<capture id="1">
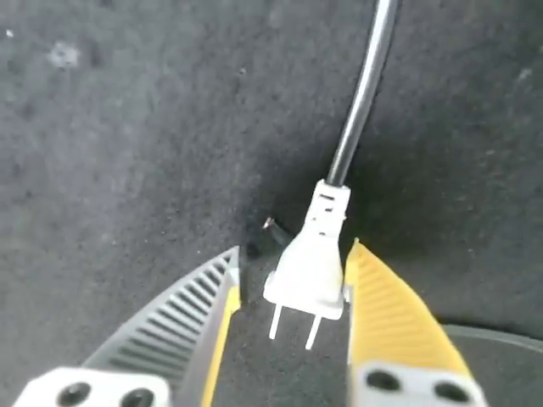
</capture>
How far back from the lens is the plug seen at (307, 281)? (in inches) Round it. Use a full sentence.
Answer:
Relative to the camera, the plug seen at (307, 281) sits at a depth of 4 inches.
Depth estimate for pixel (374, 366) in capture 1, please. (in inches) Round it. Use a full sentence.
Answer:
Pixel (374, 366) in capture 1 lies at roughly 3 inches from the camera.
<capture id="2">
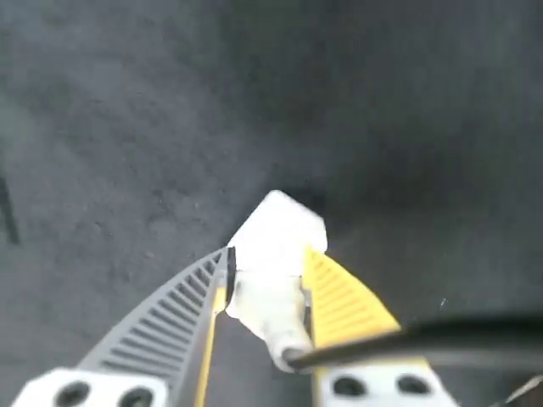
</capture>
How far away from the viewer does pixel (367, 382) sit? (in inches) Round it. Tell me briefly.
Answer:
The depth of pixel (367, 382) is 3 inches.
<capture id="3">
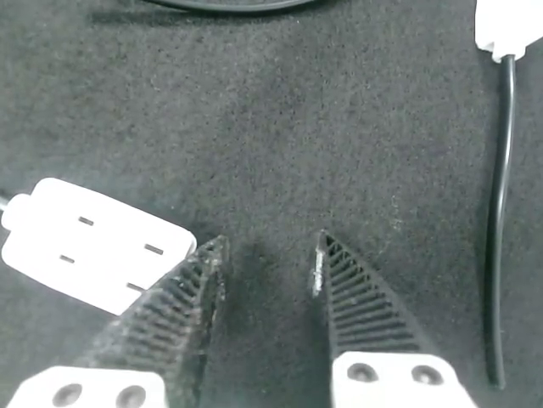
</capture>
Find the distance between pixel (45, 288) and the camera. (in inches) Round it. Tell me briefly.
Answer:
The camera depth at pixel (45, 288) is 5 inches.
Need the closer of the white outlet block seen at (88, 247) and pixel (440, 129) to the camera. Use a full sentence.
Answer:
Weighing the white outlet block seen at (88, 247) against pixel (440, 129) for camera distance, the nearer is the white outlet block seen at (88, 247).
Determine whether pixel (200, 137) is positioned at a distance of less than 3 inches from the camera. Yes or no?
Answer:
No
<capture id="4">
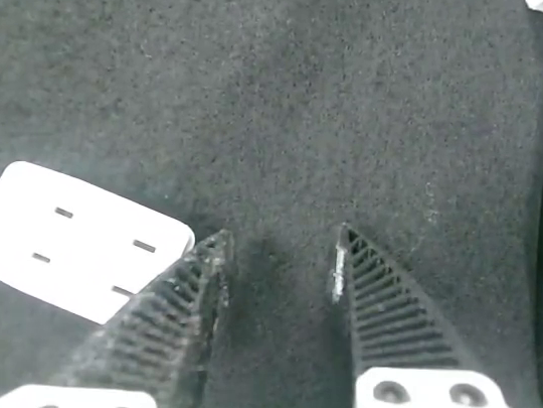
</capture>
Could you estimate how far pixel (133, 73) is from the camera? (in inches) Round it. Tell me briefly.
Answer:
Pixel (133, 73) sits 5 inches from the camera.
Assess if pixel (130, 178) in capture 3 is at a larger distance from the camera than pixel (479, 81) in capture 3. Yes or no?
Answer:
No
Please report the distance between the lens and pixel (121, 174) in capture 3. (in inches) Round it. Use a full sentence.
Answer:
Looking through the camera, pixel (121, 174) in capture 3 is about 5 inches away.
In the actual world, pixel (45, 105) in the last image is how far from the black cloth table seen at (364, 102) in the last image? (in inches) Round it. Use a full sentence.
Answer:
The 3D distance between pixel (45, 105) in the last image and the black cloth table seen at (364, 102) in the last image comes to 4 inches.
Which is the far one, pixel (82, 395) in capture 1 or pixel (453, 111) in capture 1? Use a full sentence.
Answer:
Out of pixel (82, 395) in capture 1 and pixel (453, 111) in capture 1, the one further from the camera is pixel (453, 111) in capture 1.
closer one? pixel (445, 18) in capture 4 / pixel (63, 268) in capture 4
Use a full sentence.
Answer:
Depth-wise, of pixel (445, 18) in capture 4 and pixel (63, 268) in capture 4, the nearer is pixel (63, 268) in capture 4.
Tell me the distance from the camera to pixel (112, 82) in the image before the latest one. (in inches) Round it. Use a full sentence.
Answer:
Relative to the camera, pixel (112, 82) in the image before the latest one sits at a depth of 5 inches.
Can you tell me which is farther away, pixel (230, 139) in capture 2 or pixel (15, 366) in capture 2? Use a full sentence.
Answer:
Between pixel (15, 366) in capture 2 and pixel (230, 139) in capture 2, the one that lies farther from the camera is pixel (15, 366) in capture 2.
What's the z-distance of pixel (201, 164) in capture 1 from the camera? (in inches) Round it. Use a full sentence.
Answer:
Measured from the camera, pixel (201, 164) in capture 1 is 4 inches away.
